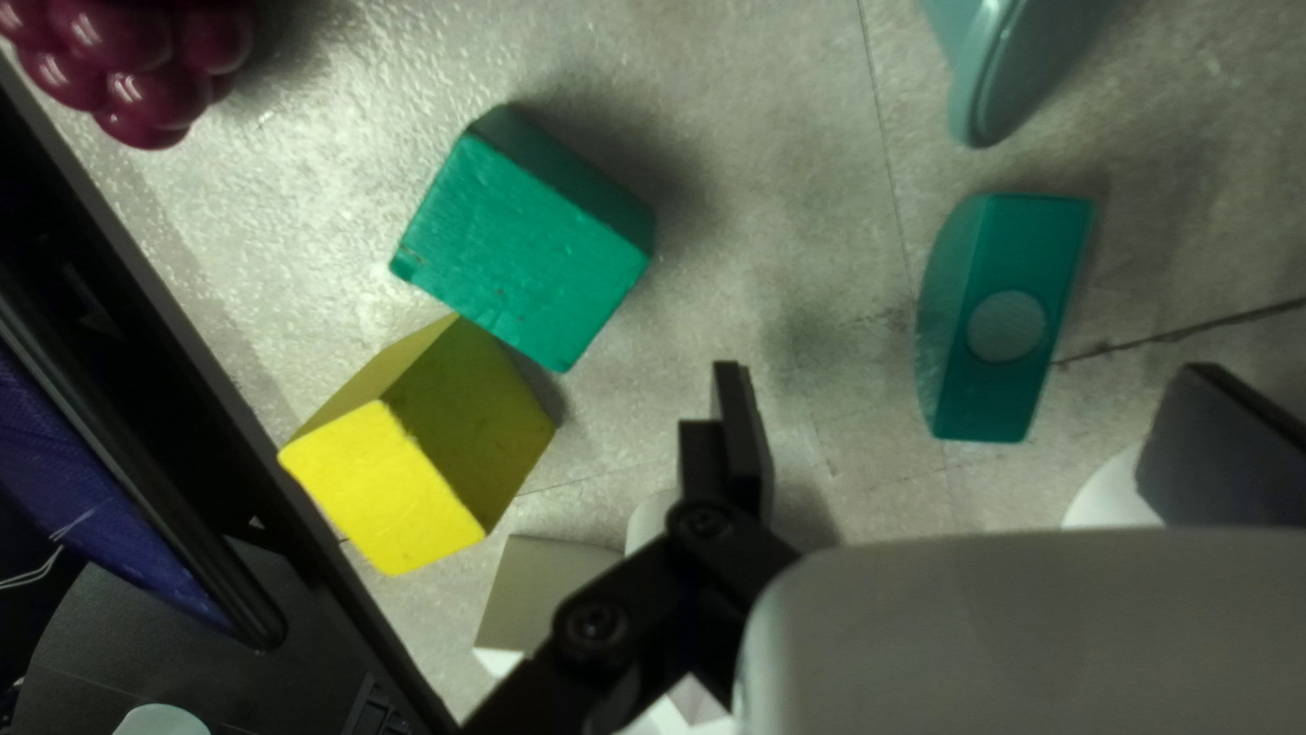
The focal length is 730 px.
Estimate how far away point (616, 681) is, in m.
0.093
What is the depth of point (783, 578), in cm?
8.0
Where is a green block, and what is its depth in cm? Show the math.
Pixel: (528, 238)
Opposite edges: (434, 180), (624, 296)
Size in the image = √((624 − 434)² + (296 − 180)²) = 223 px
Physical size ≈ 4.0 cm
Depth = focal length × physical size / size in the image = 730 × 4.0 / 223 = 13.1 cm
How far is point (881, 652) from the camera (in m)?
0.070
